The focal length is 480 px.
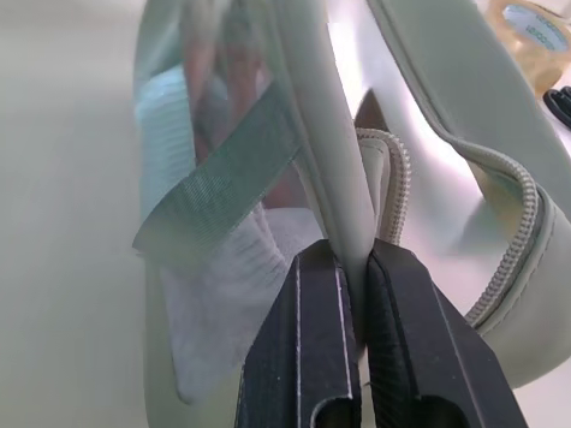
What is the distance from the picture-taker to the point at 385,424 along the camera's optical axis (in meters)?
0.07

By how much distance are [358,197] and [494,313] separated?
0.117 ft

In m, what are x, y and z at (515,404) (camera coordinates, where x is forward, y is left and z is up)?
(0.058, -0.029, -0.024)

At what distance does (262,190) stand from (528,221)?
0.06 meters

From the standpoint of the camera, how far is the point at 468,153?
0.368ft

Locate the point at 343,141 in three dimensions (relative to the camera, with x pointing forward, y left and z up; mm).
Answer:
(86, -10, 13)

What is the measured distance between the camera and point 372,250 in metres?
0.08

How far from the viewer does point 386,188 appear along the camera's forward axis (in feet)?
0.33

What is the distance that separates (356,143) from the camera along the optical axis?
8.9cm

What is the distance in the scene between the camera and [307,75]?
88 mm

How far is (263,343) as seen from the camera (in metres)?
0.07

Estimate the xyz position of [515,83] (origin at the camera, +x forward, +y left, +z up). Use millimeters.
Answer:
(127, -62, 35)

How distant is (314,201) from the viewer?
3.46 inches

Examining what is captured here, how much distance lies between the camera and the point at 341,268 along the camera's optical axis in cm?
8.0
